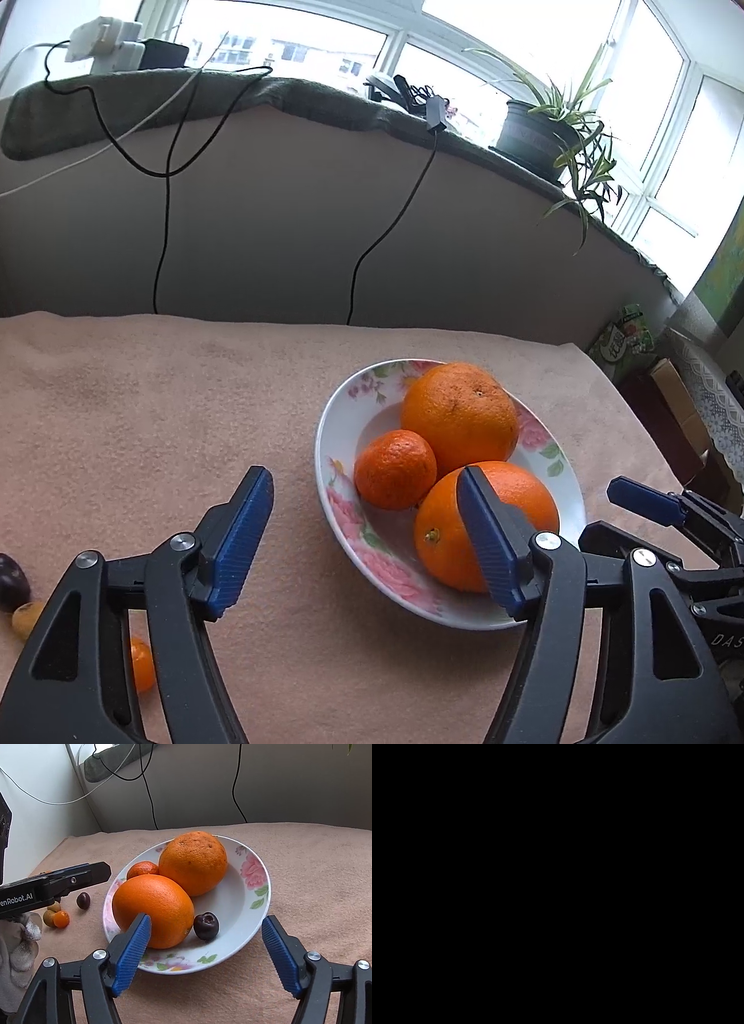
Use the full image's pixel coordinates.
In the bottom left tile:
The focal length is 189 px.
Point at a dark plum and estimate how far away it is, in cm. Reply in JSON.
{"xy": [206, 926], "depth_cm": 15.3}
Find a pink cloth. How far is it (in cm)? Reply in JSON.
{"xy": [341, 889], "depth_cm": 17.5}
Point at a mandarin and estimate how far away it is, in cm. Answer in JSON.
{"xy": [142, 869], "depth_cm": 19.3}
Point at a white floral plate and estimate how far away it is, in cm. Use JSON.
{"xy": [249, 901], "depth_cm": 17.0}
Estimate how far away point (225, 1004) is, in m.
0.120
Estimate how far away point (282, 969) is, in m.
0.075
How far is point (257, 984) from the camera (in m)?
0.128
